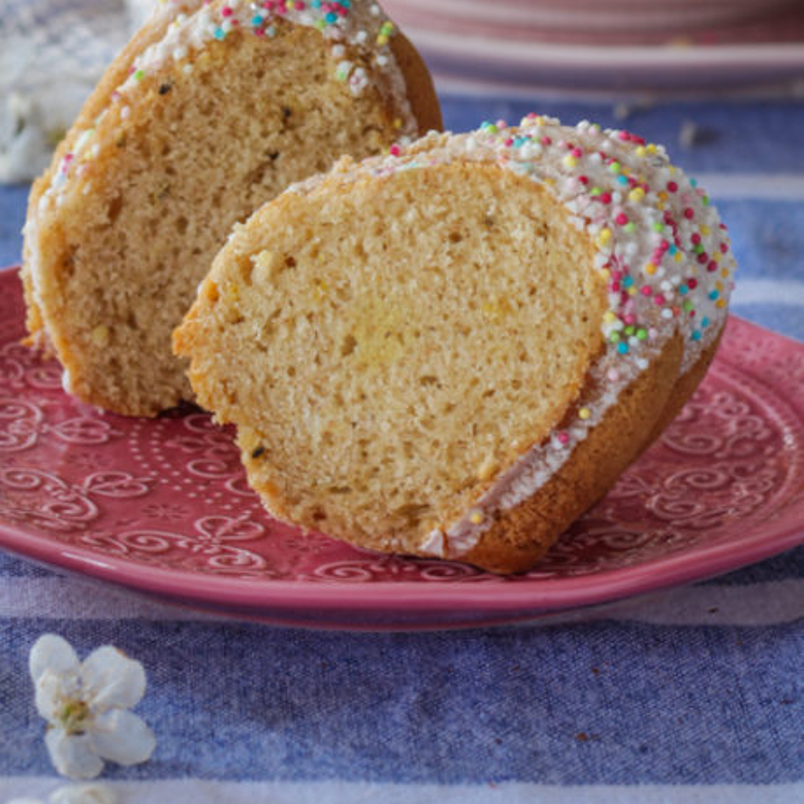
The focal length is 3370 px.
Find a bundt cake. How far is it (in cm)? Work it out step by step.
Position in the image: (459, 337)
Endpoints: (218, 417), (724, 239)
Span in pixels = √((724 - 218)² + (417 - 239)²) = 536 px
True span ≈ 11.2 cm
Distance = focal length × true span / span in pixels = 3370 × 11.2 / 536 = 70.4 cm
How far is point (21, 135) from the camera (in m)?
0.915
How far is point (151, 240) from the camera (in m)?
0.766
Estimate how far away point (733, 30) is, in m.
0.999
